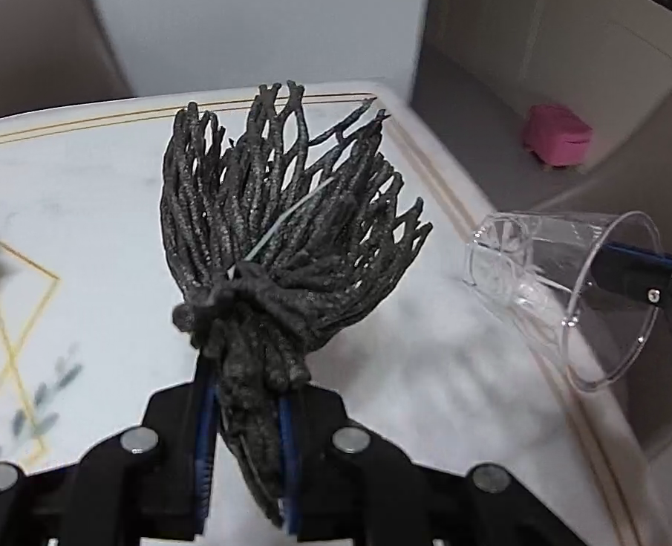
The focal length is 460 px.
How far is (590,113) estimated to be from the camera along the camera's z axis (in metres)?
1.83

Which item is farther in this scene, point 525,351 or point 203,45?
point 203,45

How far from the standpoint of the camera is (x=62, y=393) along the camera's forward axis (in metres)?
0.26

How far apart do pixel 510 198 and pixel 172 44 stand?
1.39 meters

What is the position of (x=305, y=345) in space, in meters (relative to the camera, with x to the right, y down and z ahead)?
(-0.007, 0.017, 0.109)

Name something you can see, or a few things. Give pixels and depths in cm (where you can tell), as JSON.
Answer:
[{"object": "marble table", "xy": [66, 175], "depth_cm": 40.9}, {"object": "cup", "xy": [563, 279]}]

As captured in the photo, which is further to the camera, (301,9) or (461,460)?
(301,9)

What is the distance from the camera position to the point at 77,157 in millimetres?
432

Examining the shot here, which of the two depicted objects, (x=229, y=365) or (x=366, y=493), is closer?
(x=366, y=493)

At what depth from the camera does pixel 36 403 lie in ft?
0.82

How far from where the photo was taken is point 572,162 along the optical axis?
1.93 m

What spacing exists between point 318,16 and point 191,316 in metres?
1.10

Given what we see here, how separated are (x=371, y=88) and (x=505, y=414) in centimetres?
48.0

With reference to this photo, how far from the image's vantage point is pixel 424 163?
49.2cm

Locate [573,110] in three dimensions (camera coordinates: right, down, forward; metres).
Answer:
(1.203, -0.749, 1.924)

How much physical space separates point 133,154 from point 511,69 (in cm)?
241.7

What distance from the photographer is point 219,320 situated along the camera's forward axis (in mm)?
109

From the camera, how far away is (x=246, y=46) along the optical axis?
3.296 ft
